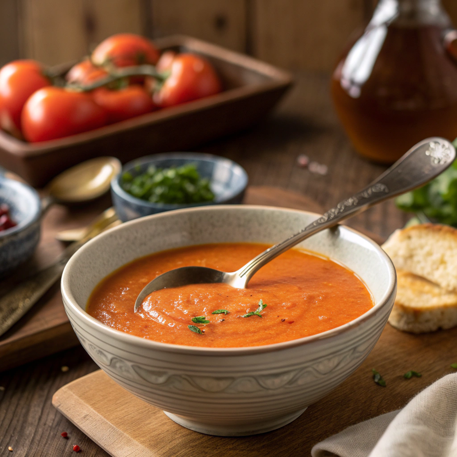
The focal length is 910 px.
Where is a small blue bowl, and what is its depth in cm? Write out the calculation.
Location: (206, 168)
Opposite edges: (111, 193), (246, 173)
Apparent span = √((246 - 111)² + (193 - 173)²) = 136 px
Real span ≈ 9.6 cm
Distance from the camera = focal length · real span / apparent span = 910 · 9.6 / 136 = 64.2 cm
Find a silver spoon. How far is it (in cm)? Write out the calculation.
Location: (372, 194)
Opposite edges: (134, 309), (454, 151)
Apparent span = √((454 - 134)² + (309 - 151)²) = 357 px
Real span ≈ 18.8 cm
Distance from the camera = focal length · real span / apparent span = 910 · 18.8 / 357 = 47.9 cm
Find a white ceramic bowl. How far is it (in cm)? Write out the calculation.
Location: (228, 370)
Opposite edges: (68, 315), (379, 334)
Apparent span = √((379 - 68)² + (334 - 315)²) = 312 px
Real span ≈ 13.7 cm
Distance from the camera = focal length · real span / apparent span = 910 · 13.7 / 312 = 40.0 cm
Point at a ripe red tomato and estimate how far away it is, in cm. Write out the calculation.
Location: (59, 114)
Opposite edges: (21, 118), (104, 110)
Apparent span = √((104 - 21)² + (118 - 110)²) = 83 px
Real span ≈ 6.6 cm
Distance from the camera = focal length · real span / apparent span = 910 · 6.6 / 83 = 72.4 cm
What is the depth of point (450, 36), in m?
0.676
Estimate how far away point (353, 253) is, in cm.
47.4
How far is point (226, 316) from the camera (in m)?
0.431
